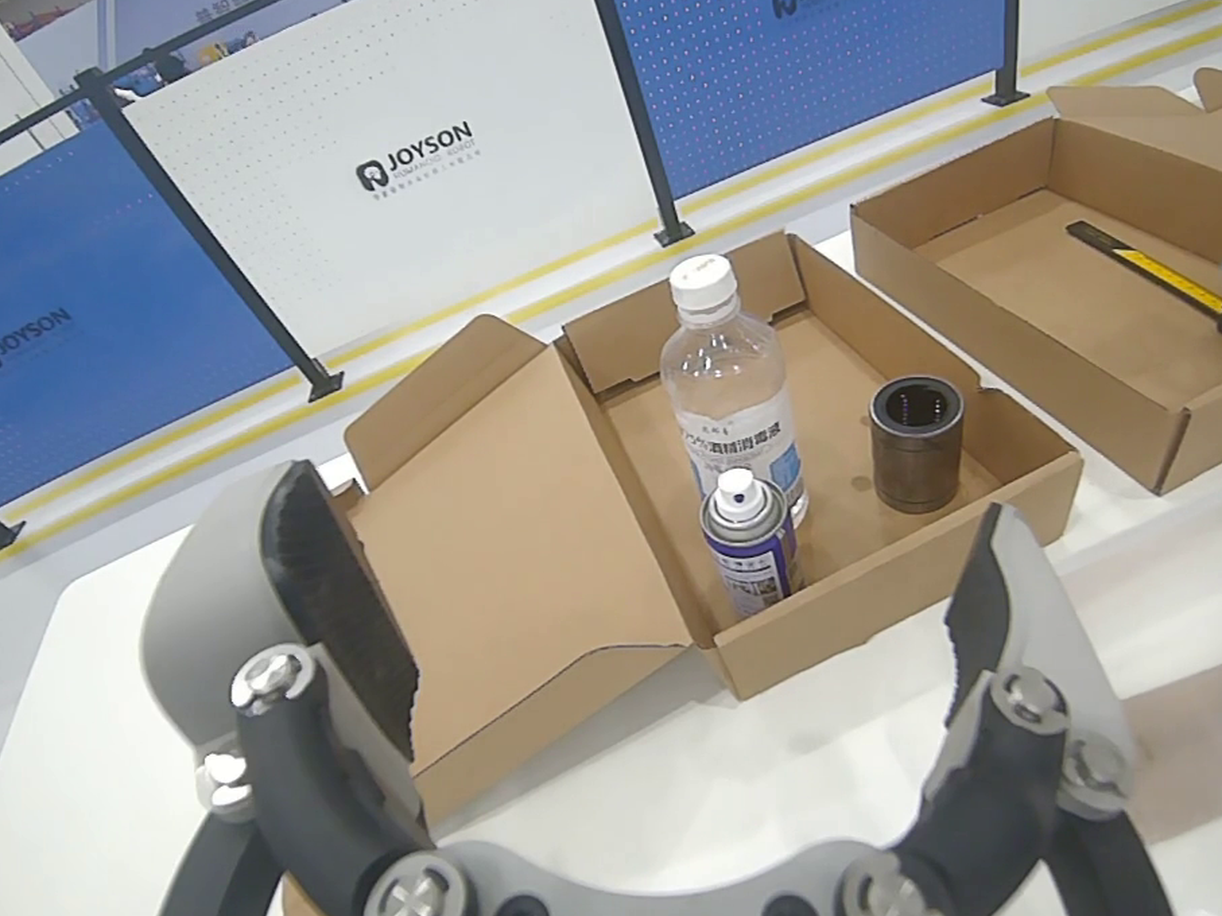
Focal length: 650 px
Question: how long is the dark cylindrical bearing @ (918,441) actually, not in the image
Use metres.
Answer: 0.083 m

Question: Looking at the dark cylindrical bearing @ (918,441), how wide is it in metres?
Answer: 0.048 m

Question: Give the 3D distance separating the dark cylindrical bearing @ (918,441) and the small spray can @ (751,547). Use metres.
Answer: 0.120 m

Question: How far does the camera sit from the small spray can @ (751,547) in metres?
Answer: 0.306 m

